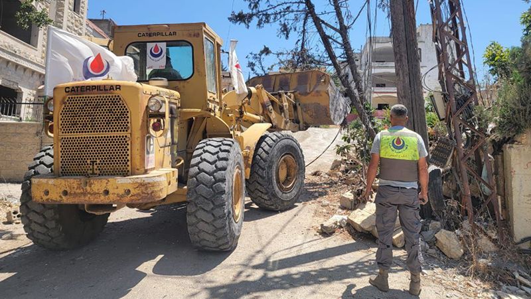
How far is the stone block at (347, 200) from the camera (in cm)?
607.8
